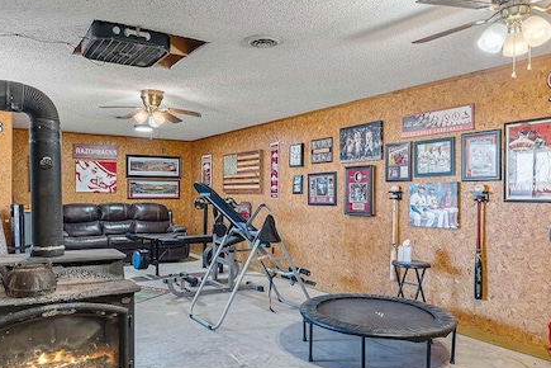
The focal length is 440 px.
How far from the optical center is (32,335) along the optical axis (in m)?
2.10

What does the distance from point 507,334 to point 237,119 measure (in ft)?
14.4

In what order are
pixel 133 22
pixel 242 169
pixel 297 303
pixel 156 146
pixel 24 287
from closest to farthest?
pixel 24 287, pixel 133 22, pixel 297 303, pixel 242 169, pixel 156 146

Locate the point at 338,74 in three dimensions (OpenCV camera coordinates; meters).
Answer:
(0.58, -1.01, 4.12)

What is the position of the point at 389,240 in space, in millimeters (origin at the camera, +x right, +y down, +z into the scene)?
(1244, 624, 4868)

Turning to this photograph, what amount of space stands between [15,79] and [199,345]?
303cm

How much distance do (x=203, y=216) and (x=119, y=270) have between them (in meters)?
6.29

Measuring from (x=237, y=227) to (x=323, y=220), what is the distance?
1572 mm

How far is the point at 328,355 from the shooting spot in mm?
3569

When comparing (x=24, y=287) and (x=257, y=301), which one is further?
(x=257, y=301)

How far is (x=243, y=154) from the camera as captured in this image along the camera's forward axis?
750 cm

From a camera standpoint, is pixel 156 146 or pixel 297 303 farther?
pixel 156 146

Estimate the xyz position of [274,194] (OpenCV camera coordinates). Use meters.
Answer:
(-0.03, 0.17, 6.81)

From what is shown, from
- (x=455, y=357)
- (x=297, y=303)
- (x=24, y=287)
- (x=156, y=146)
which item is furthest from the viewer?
(x=156, y=146)

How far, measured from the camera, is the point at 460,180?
424 centimetres

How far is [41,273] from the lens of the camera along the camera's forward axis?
2.12 meters

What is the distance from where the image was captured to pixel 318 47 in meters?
3.36

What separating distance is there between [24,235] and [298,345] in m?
4.29

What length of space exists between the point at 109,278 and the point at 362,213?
3.37 metres

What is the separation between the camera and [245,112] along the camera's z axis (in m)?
5.99

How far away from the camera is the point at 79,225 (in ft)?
25.1

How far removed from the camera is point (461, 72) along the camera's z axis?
13.6 ft

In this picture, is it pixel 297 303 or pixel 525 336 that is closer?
pixel 525 336
